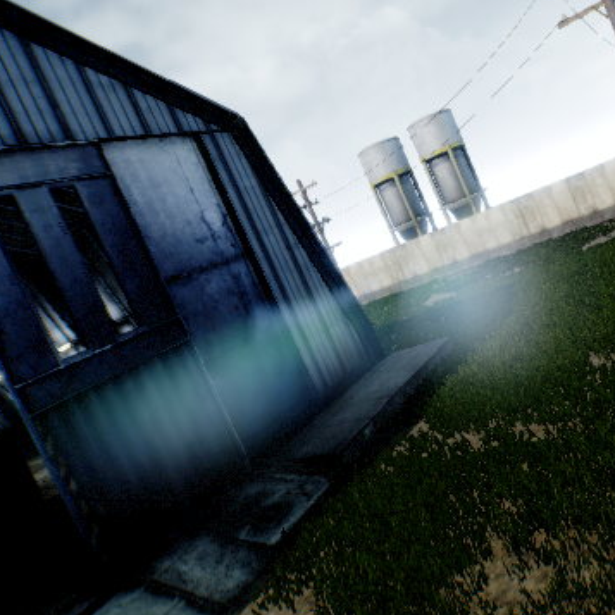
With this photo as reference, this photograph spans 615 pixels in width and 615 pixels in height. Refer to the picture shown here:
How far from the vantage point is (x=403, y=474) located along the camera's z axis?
13.0m

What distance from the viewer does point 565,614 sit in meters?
7.36

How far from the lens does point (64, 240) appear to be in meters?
15.2

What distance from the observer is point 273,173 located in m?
21.4

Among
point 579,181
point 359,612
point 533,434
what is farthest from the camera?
point 579,181

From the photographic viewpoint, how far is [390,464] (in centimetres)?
1424

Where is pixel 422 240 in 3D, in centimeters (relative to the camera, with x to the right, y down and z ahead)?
(913, -531, 4204)

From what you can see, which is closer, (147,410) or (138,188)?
(147,410)

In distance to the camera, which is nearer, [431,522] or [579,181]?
[431,522]

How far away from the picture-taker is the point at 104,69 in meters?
17.5

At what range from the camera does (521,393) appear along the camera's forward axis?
1366cm

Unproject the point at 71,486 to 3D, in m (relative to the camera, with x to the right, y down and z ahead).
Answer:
(-5.13, 3.95, 13.91)

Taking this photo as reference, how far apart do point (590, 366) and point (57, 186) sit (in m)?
14.9

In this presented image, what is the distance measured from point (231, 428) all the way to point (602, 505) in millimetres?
11102

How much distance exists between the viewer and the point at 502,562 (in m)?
8.97

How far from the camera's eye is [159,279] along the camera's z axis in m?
16.8

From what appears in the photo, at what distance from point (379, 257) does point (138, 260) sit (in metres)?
30.5

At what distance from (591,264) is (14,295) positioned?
21929mm

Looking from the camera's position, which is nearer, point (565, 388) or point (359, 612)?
point (359, 612)

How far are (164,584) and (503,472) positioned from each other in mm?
7744

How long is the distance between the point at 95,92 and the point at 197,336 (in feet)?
25.6

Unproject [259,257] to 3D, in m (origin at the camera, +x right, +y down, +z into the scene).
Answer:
(-1.59, -1.84, 20.07)

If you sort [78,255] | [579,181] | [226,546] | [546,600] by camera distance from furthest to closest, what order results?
[579,181] → [78,255] → [226,546] → [546,600]
